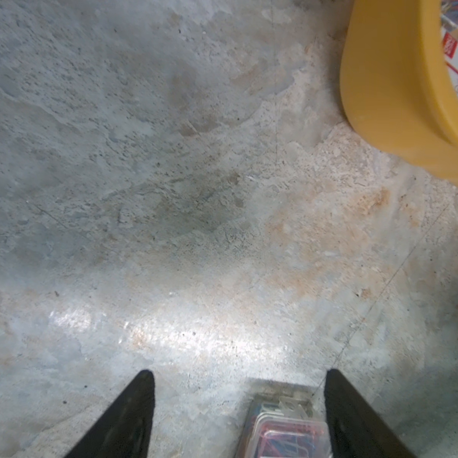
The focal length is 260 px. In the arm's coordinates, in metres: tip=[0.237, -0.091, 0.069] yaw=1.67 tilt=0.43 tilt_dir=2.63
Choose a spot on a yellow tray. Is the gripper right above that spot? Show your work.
Yellow tray: pixel (404, 112)
Spot straight below the gripper: (212, 310)
Offset right in the picture ≈ 0.072 m
Offset up in the picture ≈ 0.095 m
Picture right, in the arm's axes = (cos(yaw), sin(yaw)) = (cos(1.67), sin(1.67)) = (-0.099, 0.995)
Picture up, in the arm's axes = (-sin(yaw), cos(yaw)) = (-0.995, -0.099)
Move = offset right × picture right + offset up × picture up = 0.072 × (-0.099, 0.995) + 0.095 × (-0.995, -0.099) = (-0.102, 0.062) m
Target = tip + move = (0.237, -0.091) + (-0.102, 0.062) = (0.135, -0.029) m
Length of the move = √((-0.102)² + 0.062²) = 0.119 m
Lined up (within 0.02 m)? 0.119 ≥ 0.02, so no
